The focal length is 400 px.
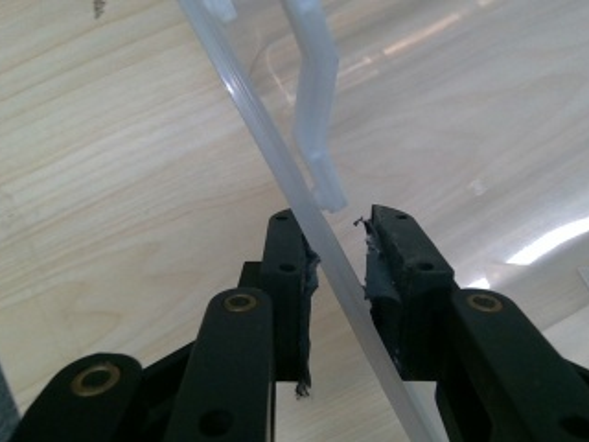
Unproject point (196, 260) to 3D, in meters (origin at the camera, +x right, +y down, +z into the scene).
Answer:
(-0.045, 0.018, 0.183)

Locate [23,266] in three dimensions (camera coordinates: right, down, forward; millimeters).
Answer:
(-127, 21, 187)

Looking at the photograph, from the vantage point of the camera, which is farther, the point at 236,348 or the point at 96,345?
the point at 96,345

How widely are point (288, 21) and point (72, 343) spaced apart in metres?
0.18

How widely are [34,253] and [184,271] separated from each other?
7.3 cm

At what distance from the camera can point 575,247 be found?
0.17m

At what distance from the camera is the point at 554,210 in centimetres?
17.7

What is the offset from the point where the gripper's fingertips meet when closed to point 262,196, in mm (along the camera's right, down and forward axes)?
(-28, -18, 72)

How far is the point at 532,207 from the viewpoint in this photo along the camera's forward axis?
0.18 metres

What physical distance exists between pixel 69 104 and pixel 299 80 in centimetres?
11.2

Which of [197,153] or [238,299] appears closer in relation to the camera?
[238,299]

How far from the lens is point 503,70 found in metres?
0.18

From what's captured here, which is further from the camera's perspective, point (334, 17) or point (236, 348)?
point (334, 17)

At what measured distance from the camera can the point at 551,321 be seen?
0.568ft

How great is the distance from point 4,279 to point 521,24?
0.27m

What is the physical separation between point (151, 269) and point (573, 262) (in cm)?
19.0

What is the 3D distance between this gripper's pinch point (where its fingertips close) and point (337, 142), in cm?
8.5

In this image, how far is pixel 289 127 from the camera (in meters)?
0.19

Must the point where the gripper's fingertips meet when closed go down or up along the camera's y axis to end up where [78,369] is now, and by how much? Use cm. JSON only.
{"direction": "down", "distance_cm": 1.7}

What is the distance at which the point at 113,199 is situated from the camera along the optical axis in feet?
0.62

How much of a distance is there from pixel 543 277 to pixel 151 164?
0.19 metres

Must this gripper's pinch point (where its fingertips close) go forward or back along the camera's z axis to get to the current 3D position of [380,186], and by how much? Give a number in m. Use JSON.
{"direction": "forward", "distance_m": 0.070}

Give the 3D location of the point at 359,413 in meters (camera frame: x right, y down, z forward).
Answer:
(0.029, 0.084, 0.173)

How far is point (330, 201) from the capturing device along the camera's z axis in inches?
7.16

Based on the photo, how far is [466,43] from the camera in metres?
0.19
